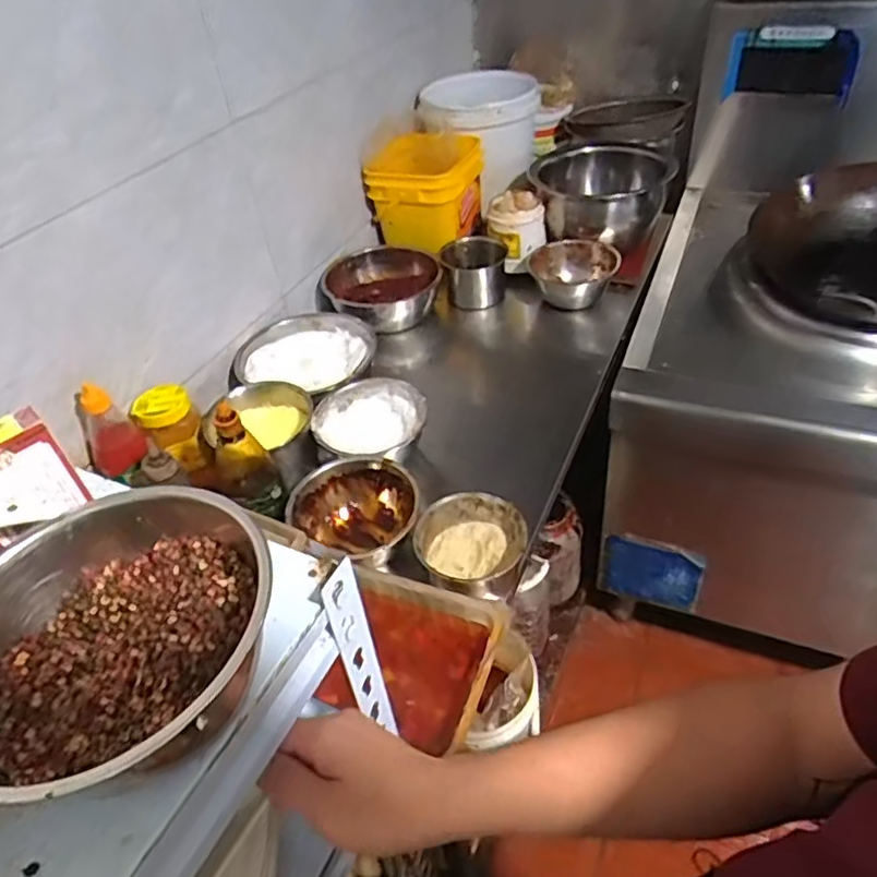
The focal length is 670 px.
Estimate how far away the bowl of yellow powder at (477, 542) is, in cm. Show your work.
Edges: (412, 542), (527, 542)
Actual size: about 14.6 cm
Apparent size = 527 - 412 = 115 px
Distance = focal length * actual size / apparent size = 670 * 14.6 / 115 = 85.1 cm
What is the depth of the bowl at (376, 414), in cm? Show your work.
Edges: (311, 419), (426, 418)
Actual size: about 17.7 cm
Apparent size = sqrt((426 - 311)^2 + (419 - 418)^2) = 115 px
Distance = focal length * actual size / apparent size = 670 * 17.7 / 115 = 103.1 cm
